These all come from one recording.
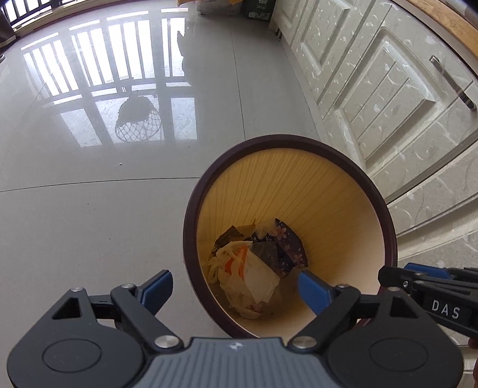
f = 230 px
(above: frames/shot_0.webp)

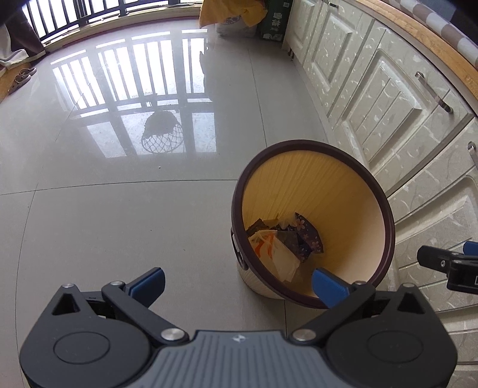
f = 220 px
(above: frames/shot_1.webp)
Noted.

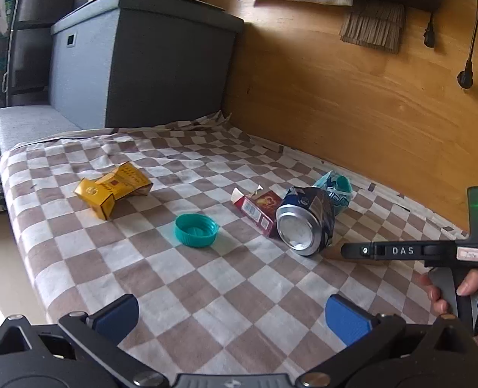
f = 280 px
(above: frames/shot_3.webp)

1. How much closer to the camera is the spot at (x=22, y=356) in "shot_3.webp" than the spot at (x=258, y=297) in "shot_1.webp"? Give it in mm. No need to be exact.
425
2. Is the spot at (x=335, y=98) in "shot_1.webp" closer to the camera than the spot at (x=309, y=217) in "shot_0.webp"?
no
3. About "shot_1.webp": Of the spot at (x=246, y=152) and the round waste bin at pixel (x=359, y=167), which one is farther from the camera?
spot at (x=246, y=152)
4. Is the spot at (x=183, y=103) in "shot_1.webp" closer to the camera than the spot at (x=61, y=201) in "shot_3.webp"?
no
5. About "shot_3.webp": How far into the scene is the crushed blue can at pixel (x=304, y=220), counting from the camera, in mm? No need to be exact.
310
